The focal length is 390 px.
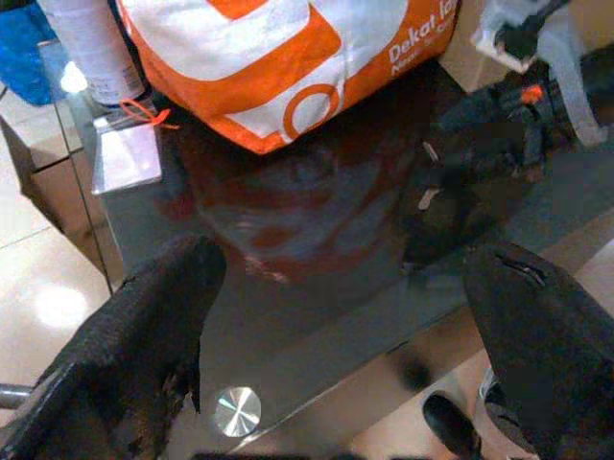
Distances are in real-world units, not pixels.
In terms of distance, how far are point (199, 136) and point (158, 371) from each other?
0.361m

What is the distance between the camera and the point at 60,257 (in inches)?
34.41

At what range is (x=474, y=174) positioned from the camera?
295mm

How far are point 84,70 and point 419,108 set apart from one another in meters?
0.346

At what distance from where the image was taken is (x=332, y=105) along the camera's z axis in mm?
364

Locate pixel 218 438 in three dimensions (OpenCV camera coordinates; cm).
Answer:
(-5.9, 13.3, 24.8)

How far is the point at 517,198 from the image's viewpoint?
34.4cm

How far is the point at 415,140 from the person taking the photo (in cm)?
38.4

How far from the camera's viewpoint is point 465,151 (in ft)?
0.983

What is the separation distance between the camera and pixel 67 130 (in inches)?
16.70

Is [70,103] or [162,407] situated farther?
[70,103]

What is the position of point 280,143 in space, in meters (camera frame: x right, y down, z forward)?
(-0.028, -0.082, 0.365)

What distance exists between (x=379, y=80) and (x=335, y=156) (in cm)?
8.6

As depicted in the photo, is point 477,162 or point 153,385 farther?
point 477,162

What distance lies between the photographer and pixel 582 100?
220mm

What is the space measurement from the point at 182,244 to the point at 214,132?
338 millimetres

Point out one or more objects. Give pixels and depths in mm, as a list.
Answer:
- white card [129,159]: 381 mm
